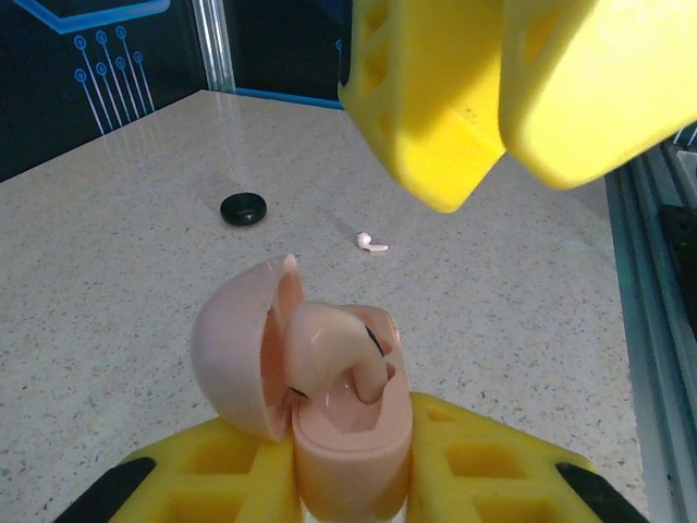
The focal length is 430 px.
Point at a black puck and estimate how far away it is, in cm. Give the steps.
Pixel: (243, 209)
Opposite edges: (220, 209), (266, 209)
Size in the image = 266 − 220 = 46 px
Physical size ≈ 4.8 cm
Distance = focal length × physical size ÷ size in the image = 430 × 4.8 ÷ 46 = 44.9 cm
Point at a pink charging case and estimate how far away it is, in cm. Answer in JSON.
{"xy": [352, 444], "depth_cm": 6.3}
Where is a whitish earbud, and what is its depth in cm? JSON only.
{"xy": [328, 342], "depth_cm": 6.8}
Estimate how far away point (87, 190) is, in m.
0.51
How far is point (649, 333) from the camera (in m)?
0.34
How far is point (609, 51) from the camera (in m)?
0.05
